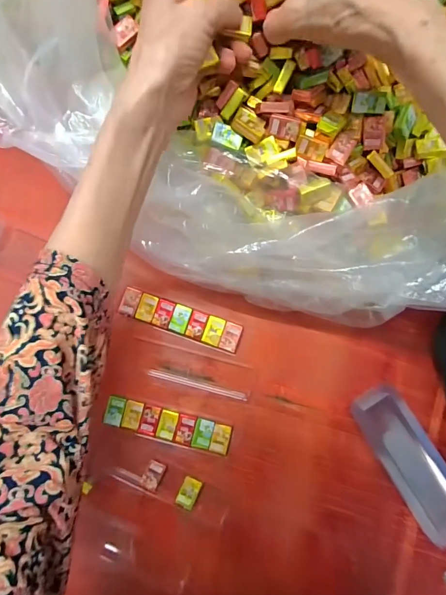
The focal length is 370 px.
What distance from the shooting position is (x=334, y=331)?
0.363 metres

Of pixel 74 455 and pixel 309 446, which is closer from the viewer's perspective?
pixel 74 455

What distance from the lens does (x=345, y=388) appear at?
1.190 ft

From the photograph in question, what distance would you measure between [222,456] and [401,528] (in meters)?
0.177

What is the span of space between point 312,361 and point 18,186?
34.1cm

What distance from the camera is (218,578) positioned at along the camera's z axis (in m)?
0.361

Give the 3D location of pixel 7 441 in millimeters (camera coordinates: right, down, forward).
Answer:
(-119, 79, 216)

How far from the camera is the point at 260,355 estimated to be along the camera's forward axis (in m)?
0.364

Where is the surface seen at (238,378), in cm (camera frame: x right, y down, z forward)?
(1.6, 7.7, 36.3)

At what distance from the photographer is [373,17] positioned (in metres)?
0.197

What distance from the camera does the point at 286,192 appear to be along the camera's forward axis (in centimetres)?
29.3

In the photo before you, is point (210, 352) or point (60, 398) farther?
point (210, 352)

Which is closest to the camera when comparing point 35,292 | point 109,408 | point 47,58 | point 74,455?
point 35,292

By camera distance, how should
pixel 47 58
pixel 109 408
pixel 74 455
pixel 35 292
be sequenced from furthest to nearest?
pixel 109 408
pixel 47 58
pixel 74 455
pixel 35 292

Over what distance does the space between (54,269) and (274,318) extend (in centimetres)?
21.0

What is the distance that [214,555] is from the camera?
360 mm

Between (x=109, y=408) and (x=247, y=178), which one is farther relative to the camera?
(x=109, y=408)

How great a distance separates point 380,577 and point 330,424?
143 mm

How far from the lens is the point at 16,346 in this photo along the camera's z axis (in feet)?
0.705

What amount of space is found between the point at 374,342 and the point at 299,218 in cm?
15.3

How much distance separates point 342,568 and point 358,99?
1.377 ft

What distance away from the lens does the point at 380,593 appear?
1.176 ft

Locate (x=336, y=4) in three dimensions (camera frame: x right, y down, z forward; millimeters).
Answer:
(68, -174, 205)
